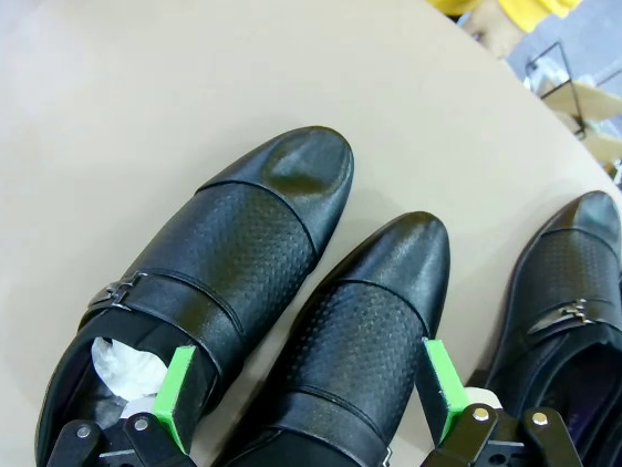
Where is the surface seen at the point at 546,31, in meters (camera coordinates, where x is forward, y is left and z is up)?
(1.397, -1.034, 0.888)

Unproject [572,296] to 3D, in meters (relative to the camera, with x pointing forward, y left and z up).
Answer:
(0.226, -0.174, -0.041)

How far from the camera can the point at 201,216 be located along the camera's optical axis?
20.4cm

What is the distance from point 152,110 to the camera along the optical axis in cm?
26.2

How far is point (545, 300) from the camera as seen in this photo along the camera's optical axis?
238mm

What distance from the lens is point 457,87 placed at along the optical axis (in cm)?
31.0

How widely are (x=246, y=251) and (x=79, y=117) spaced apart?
174mm

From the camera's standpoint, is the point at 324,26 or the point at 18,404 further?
the point at 324,26

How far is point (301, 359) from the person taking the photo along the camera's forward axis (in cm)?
20.2

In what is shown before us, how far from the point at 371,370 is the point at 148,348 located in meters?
0.111

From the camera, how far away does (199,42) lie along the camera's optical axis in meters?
0.277

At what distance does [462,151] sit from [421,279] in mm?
126

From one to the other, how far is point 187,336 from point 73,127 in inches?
7.54

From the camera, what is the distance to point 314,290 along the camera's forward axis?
0.808 ft

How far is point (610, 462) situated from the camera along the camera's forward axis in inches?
7.58

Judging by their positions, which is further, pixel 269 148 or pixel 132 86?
pixel 132 86

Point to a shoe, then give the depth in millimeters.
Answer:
(371,309), 217 millimeters

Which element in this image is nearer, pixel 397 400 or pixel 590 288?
pixel 397 400
